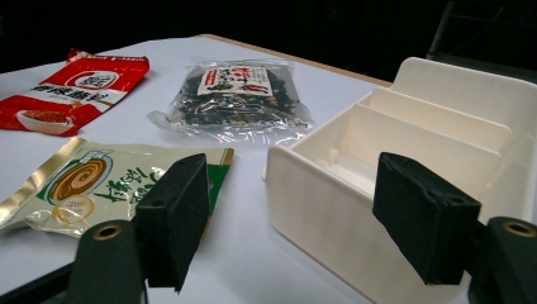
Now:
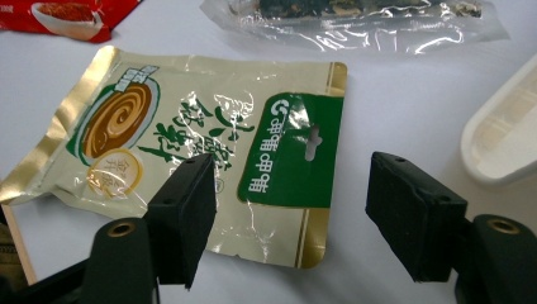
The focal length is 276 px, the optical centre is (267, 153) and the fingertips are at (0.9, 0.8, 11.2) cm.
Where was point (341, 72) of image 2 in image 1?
[230, 153]
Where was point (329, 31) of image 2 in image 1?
[226, 131]
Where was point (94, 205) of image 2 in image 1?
[54, 230]
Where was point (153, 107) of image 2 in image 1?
[107, 171]
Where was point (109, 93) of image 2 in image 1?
[74, 164]
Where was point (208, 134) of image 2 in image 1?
[143, 187]
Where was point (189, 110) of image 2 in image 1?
[132, 174]
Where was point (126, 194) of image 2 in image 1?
[79, 222]
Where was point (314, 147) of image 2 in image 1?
[209, 189]
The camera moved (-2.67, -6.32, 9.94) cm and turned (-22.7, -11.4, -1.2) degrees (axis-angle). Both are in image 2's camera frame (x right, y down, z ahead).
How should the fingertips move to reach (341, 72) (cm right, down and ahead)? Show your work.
Match in image 1: (230, 153)
Lens distortion: small
Without the rotation = (230, 153) rotated by (22.7, 11.4, 1.2) degrees = (286, 37)
Shift in x = 286 − 341 = -55 px
Pixels from centre = 286 − 267 = 19 px
Depth = (focal length × move right − pixels from centre × move ahead) / shift = (276 × (-2.67) − 19 × 9.94) / (-55) = (-736.92 − 188.86) / (-55) = -925.78 / (-55) = 16.8 cm
Right of the camera = (x − centre x) × depth / focal length = (341 − 267) × 16.8 / 276 = 4.5 cm
Down from the camera = (y − centre y) × depth / focal length = (72 − 153) × 16.8 / 276 = -4.9 cm
Offset = (right, down, depth) − fingertips = (4.5, -4.9, 16.8) − (0.9, 0.8, 11.2) = (3.6, -5.7, 5.6) cm
If I closed now, would that point be between the fingertips? no
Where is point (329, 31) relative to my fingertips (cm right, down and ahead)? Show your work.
Match in image 1: (226, 131)
Lens distortion: small
Without the rotation = (226, 131) rotated by (22.7, 11.4, 1.2) degrees = (282, 11)
Shift in x = 282 − 329 = -47 px
Pixels from centre = 282 − 267 = 15 px
Depth = (focal length × move right − pixels from centre × move ahead) / shift = (276 × (-2.67) − 15 × 9.94) / (-47) = (-736.92 − 149.1) / (-47) = -886.02 / (-47) = 18.9 cm
Right of the camera = (x − centre x) × depth / focal length = (329 − 267) × 18.9 / 276 = 4.2 cm
Down from the camera = (y − centre y) × depth / focal length = (31 − 153) × 18.9 / 276 = -8.4 cm
Offset = (right, down, depth) − fingertips = (4.2, -8.4, 18.9) − (0.9, 0.8, 11.2) = (3.3, -9.2, 7.7) cm
If I closed now, would that point be between the fingertips? no
